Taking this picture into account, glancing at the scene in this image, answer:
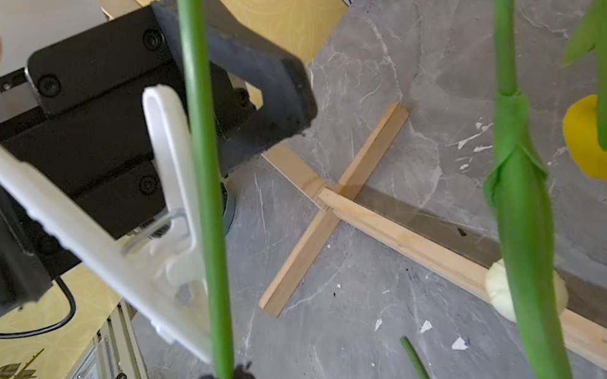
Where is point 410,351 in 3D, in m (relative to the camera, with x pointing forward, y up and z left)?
(0.376, -0.122, -0.082)

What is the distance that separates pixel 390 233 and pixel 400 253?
4.9 cm

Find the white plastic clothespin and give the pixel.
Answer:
[61,196]

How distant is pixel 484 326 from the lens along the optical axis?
0.358 metres

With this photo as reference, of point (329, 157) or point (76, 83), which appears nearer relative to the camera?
point (76, 83)

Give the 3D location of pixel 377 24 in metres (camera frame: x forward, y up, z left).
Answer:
(0.655, 0.235, -0.107)

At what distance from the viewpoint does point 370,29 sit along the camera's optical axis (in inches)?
25.95

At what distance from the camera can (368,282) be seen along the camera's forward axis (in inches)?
17.16

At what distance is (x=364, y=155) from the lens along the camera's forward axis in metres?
0.498

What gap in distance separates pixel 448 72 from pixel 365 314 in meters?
0.277

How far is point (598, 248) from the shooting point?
34.3cm

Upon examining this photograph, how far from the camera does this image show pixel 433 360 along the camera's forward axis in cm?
36.5

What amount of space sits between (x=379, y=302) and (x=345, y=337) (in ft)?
0.145

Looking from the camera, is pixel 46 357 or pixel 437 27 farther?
pixel 46 357

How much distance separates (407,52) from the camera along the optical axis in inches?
22.86

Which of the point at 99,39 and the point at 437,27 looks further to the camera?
the point at 437,27

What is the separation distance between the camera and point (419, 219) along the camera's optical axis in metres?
0.440

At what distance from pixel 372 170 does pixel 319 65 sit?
26.2cm
